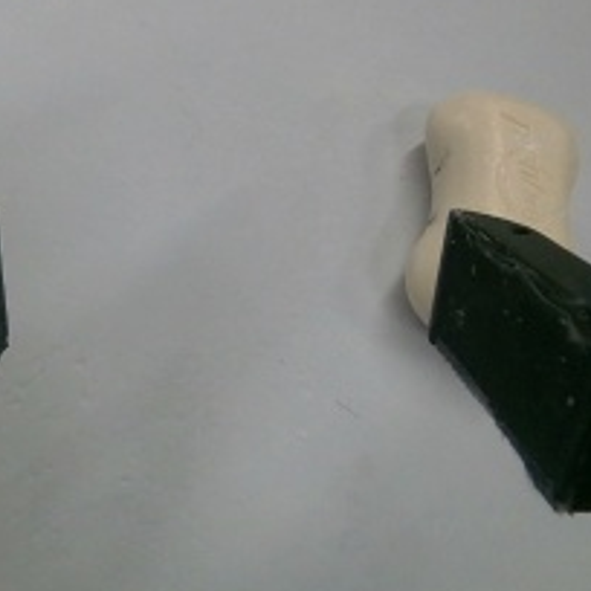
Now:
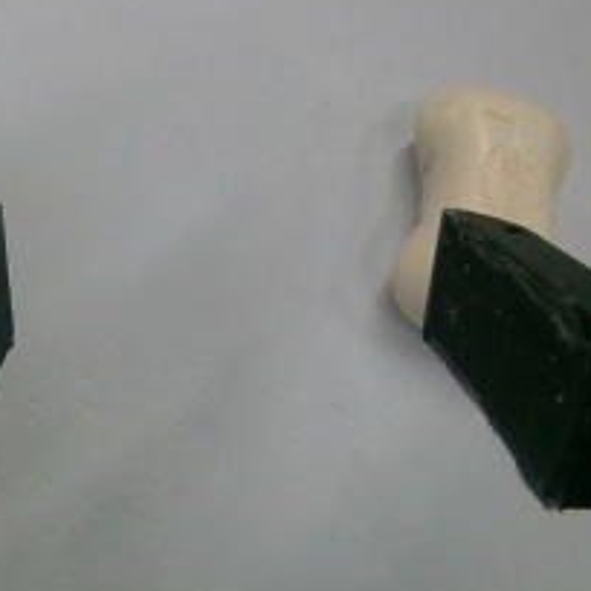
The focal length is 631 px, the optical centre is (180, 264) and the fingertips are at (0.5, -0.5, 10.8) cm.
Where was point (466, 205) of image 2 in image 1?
[479, 206]
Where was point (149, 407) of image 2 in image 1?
[146, 398]
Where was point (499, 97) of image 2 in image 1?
[514, 101]
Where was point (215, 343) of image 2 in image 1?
[219, 335]
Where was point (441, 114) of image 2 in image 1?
[455, 116]
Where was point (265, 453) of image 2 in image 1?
[269, 452]
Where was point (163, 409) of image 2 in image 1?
[162, 402]
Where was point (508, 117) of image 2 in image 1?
[523, 121]
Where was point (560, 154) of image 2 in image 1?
[572, 160]
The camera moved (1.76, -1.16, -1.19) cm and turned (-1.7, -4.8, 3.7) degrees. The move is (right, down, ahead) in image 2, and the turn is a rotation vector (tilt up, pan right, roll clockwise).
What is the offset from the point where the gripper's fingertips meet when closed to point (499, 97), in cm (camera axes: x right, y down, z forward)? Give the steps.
In image 1: (514, 101)
Lens distortion: small
Corrected for the turn = (514, 101) rotated by (1.7, 4.8, -3.7) degrees = (576, 48)
Shift in x = 576 - 499 = 77 px
Pixels from centre = 576 - 180 = 396 px
Depth = (focal length * move right - pixels from centre * move ahead) / shift = (631 * 1.76 - 396 * (-1.19)) / 77 = (1110.56 - (-471.24)) / 77 = 1581.8 / 77 = 20.5 cm
Right of the camera ≈ 10.5 cm
Down from the camera ≈ -5.5 cm
Offset = (right, down, depth) - fingertips = (10.5, -5.5, 20.5) - (0.5, -0.5, 10.8) = (10.0, -5.0, 9.7) cm
If I closed now, would that point be between the fingertips? no
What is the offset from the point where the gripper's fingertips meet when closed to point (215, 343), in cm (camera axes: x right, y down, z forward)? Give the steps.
In image 1: (219, 335)
Lens distortion: small
Corrected for the turn = (219, 335) rotated by (1.7, 4.8, -3.7) degrees = (276, 312)
Shift in x = 276 - 215 = 61 px
Pixels from centre = 276 - 180 = 96 px
Depth = (focal length * move right - pixels from centre * move ahead) / shift = (631 * 1.76 - 96 * (-1.19)) / 61 = (1110.56 - (-114.24)) / 61 = 1224.8 / 61 = 20.1 cm
Right of the camera = (x - centre x) * depth / focal length = (215 - 180) * 20.1 / 631 = 1.1 cm
Down from the camera = (y - centre y) * depth / focal length = (343 - 264) * 20.1 / 631 = 2.5 cm
Offset = (right, down, depth) - fingertips = (1.1, 2.5, 20.1) - (0.5, -0.5, 10.8) = (0.6, 3.0, 9.3) cm
If I closed now, would that point be between the fingertips? no
